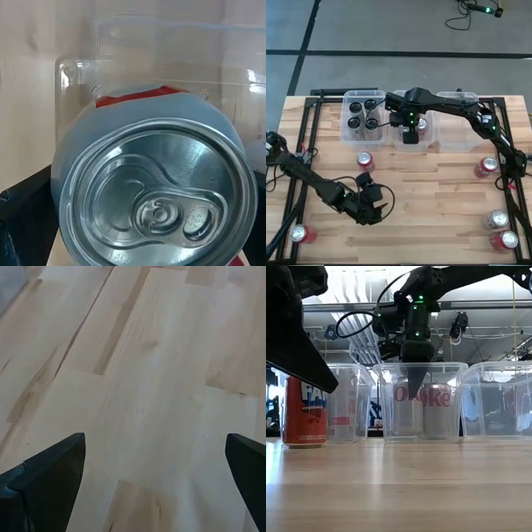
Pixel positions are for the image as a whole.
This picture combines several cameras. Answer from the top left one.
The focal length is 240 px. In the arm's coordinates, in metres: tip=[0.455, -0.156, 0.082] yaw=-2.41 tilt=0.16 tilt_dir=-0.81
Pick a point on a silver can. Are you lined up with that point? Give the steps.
Silver can: pixel (153, 193)
Spot straight below the gripper: (146, 173)
Offset right in the image ≈ -0.001 m
Offset up in the image ≈ 0.005 m (measured in the arm's xy plane; from this camera angle, the point appears below the landing spot)
Image right, in the arm's axes = (cos(yaw), sin(yaw)) = (cos(-2.41), sin(-2.41)) = (-0.744, -0.668)
Image up, in the arm's axes = (-sin(yaw), cos(yaw)) = (0.668, -0.744)
Move = offset right × image right + offset up × image up = -0.001 × (-0.744, -0.668) + 0.005 × (0.668, -0.744) = (0.004, -0.003) m
New position = tip + move = (0.455, -0.156) + (0.004, -0.003) = (0.459, -0.159) m
Distance to move = √(0.004² + (-0.003)²) = 0.005 m
Lined up (within 0.02 m)? 0.005 < 0.02, so yes
